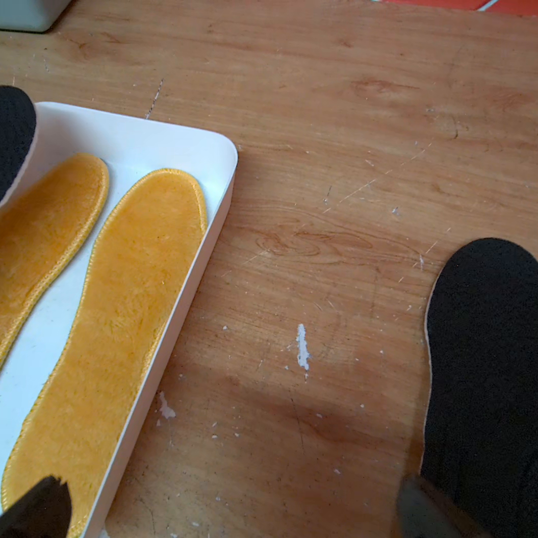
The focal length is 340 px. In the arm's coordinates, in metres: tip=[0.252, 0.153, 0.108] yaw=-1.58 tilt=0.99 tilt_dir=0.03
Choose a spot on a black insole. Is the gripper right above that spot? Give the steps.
Black insole: pixel (500, 428)
Going straight down, the gripper lands at: (240, 503)
Offset right in the image ≈ 0.139 m
Offset up in the image ≈ 0.034 m
Image right, in the arm's axes = (cos(yaw), sin(yaw)) = (cos(-1.58), sin(-1.58)) = (-0.009, -1.000)
Image up, in the arm's axes = (-sin(yaw), cos(yaw)) = (1.000, -0.009)
Move = offset right × image right + offset up × image up = 0.139 × (-0.009, -1.000) + 0.034 × (1.000, -0.009) = (0.033, -0.139) m
New position = tip + move = (0.252, 0.153) + (0.033, -0.139) = (0.285, 0.014) m
Length of the move = √(0.033² + (-0.139)²) = 0.143 m
Lined up (within 0.02 m)? 0.143 ≥ 0.02, so no
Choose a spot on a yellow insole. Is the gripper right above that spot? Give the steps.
Yellow insole: pixel (37, 232)
Going straight down, the gripper lands at: (240, 503)
Offset right in the image ≈ -0.147 m
Offset up in the image ≈ 0.160 m
Image right, in the arm's axes = (cos(yaw), sin(yaw)) = (cos(-1.58), sin(-1.58)) = (-0.009, -1.000)
Image up, in the arm's axes = (-sin(yaw), cos(yaw)) = (1.000, -0.009)
Move = offset right × image right + offset up × image up = -0.147 × (-0.009, -1.000) + 0.160 × (1.000, -0.009) = (0.161, 0.146) m
New position = tip + move = (0.252, 0.153) + (0.161, 0.146) = (0.413, 0.299) m
Length of the move = √(0.161² + 0.146²) = 0.217 m
Lined up (within 0.02 m)? 0.217 ≥ 0.02, so no
